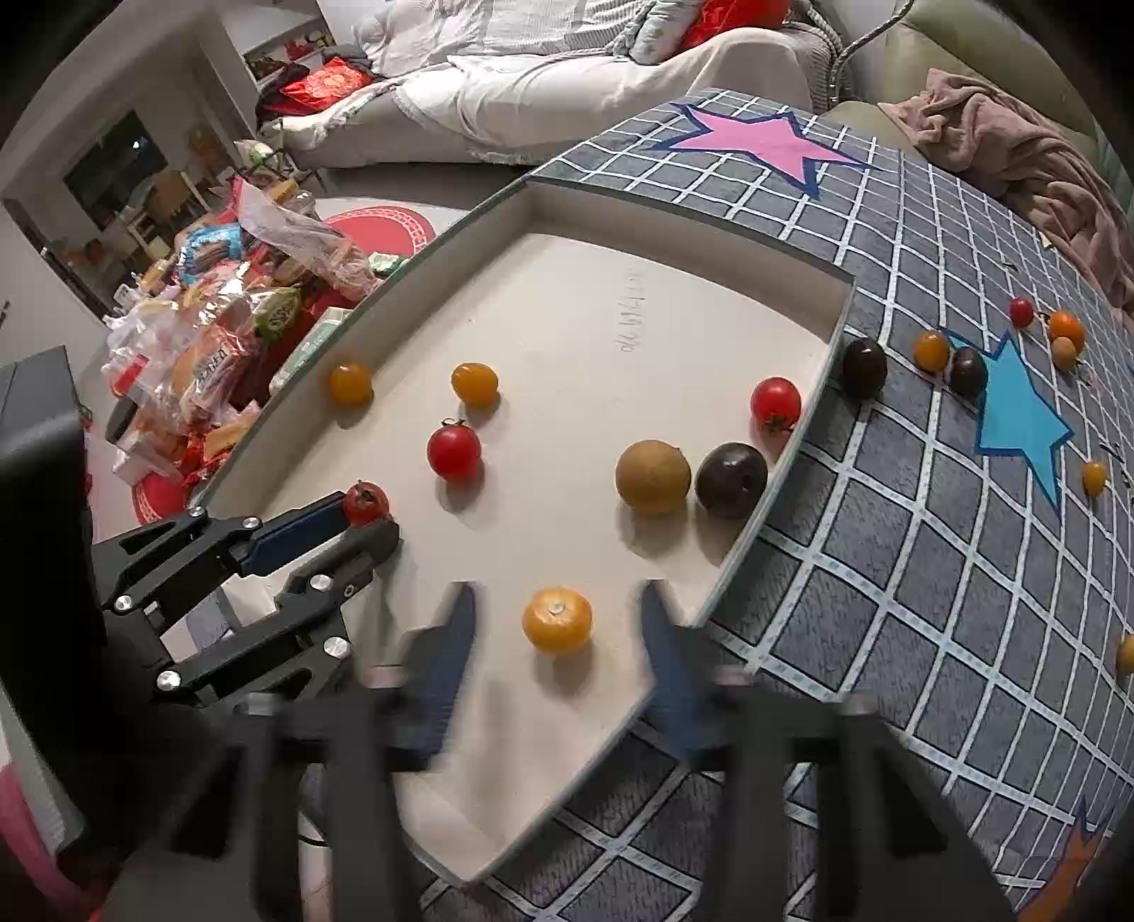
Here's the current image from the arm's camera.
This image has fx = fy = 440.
will need to grip the small orange @ x=557, y=615, how wide is it
Answer in a sentence.
Answer: From the image, the width of the small orange @ x=557, y=615 is estimated at 2.0 cm.
what depth is the tray @ x=624, y=318 at
Answer in a sentence.
Answer: Seen from the camera, the tray @ x=624, y=318 lies at a depth of 20.1 cm.
